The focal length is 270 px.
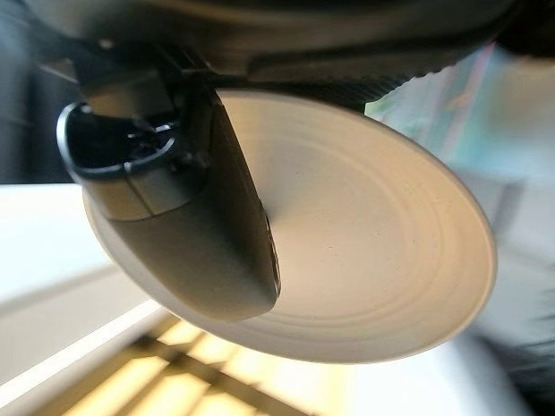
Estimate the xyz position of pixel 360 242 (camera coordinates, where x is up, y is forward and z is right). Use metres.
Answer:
(-0.018, 0.141, 0.043)

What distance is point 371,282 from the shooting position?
0.152 meters

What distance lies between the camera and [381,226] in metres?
0.131

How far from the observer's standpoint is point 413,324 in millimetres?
149

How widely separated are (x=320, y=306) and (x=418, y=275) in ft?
0.213

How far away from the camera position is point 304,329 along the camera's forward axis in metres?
0.187

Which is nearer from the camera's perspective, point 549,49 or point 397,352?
point 549,49

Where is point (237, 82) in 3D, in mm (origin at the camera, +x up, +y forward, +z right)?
(36, 80, -11)

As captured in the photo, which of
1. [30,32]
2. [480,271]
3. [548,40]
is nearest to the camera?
[30,32]

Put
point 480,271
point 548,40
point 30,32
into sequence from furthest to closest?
point 480,271, point 548,40, point 30,32

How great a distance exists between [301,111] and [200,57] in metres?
0.050

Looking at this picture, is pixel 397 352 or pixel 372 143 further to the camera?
pixel 397 352

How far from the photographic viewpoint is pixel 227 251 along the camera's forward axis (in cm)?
6.5

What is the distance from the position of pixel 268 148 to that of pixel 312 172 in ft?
0.074

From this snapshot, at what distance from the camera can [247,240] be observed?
0.071 metres

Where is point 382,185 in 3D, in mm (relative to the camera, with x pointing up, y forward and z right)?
(9, 113, 44)

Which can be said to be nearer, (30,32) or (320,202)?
(30,32)

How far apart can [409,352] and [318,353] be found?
0.060 metres

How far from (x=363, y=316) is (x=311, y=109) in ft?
0.428

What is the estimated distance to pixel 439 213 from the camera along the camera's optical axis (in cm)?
11.2

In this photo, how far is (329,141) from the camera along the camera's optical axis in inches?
4.10

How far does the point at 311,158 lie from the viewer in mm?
117

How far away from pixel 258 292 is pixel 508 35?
107 millimetres
